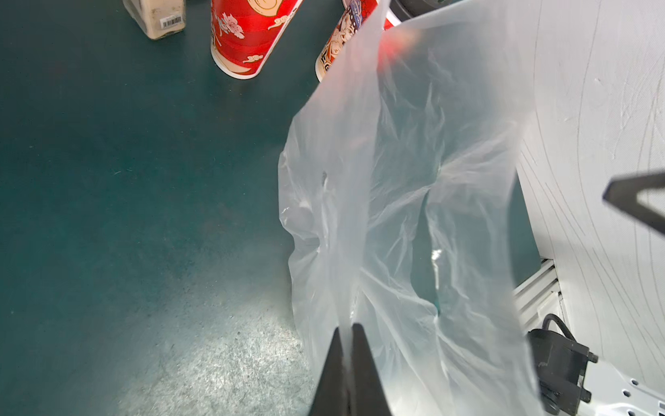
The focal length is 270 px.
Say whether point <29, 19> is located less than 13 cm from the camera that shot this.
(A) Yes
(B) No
B
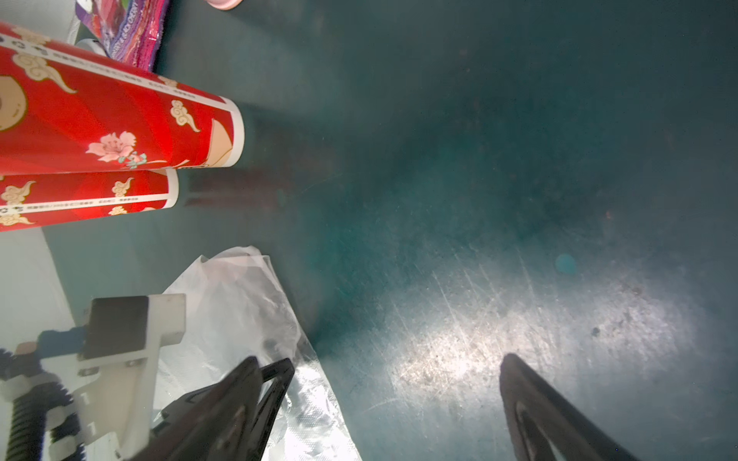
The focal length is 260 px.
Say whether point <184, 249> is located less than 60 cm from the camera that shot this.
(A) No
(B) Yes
B
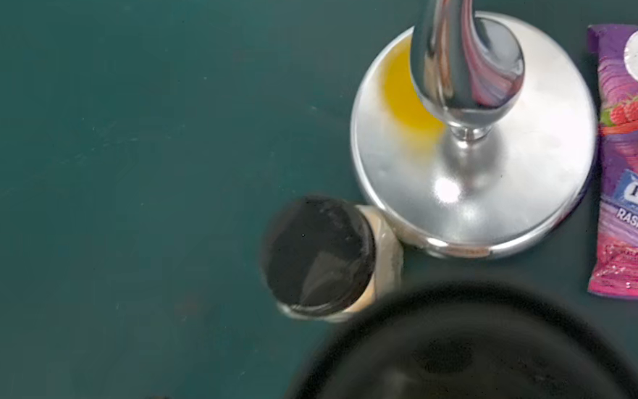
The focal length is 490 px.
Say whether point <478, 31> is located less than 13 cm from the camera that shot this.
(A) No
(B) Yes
A
